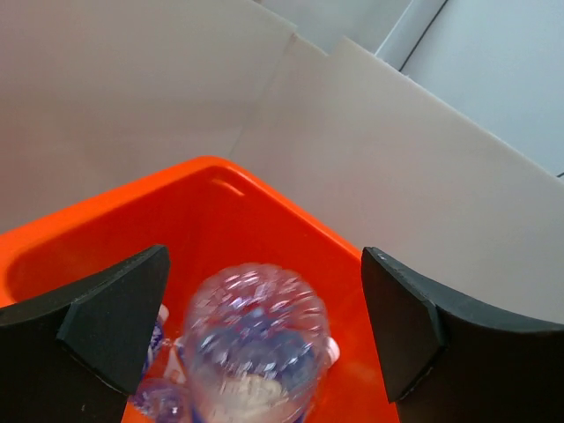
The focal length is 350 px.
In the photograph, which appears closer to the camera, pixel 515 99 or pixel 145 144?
pixel 145 144

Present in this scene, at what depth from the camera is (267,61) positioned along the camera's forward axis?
0.608m

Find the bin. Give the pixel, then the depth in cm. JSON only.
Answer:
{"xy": [229, 203], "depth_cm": 42.5}

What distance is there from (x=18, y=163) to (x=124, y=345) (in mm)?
362

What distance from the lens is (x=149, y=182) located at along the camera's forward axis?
12.09 inches

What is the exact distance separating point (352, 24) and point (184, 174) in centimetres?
62.0

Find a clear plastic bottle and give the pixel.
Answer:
(256,344)

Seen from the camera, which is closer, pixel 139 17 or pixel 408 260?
pixel 139 17

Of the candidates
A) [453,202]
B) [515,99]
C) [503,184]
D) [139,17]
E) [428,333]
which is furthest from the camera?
[515,99]

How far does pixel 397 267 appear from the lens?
0.379ft

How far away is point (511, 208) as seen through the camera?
0.503m

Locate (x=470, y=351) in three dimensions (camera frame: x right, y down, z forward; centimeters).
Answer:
(3.8, 2.6, 6.6)

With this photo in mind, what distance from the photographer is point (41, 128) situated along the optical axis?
36.4cm

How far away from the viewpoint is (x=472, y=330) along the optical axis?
6.6 cm

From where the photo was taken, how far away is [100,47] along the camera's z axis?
0.358 m

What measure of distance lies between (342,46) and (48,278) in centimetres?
55.0

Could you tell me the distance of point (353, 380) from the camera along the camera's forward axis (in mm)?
375

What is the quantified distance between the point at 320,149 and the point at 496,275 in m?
0.359

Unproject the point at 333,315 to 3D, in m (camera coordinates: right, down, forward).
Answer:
(0.072, 0.124, 0.424)
